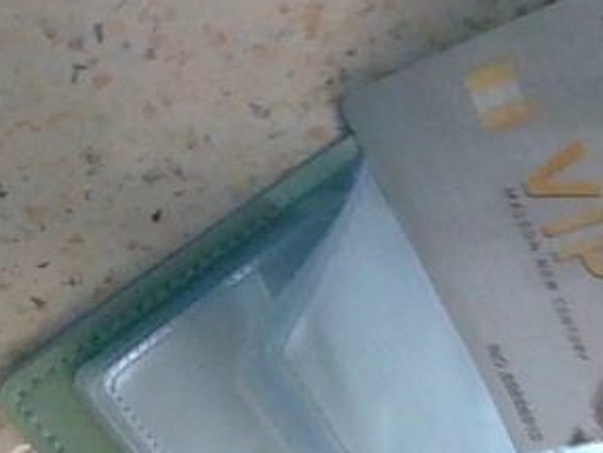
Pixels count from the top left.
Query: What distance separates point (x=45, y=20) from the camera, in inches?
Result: 5 in
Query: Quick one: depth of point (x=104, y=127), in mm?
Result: 141 mm
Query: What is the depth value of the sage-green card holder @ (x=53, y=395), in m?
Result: 0.15 m
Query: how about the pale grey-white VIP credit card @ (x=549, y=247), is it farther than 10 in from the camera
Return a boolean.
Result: False
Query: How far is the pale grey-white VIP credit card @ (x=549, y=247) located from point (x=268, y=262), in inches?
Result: 2 in
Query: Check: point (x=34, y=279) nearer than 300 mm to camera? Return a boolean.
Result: True
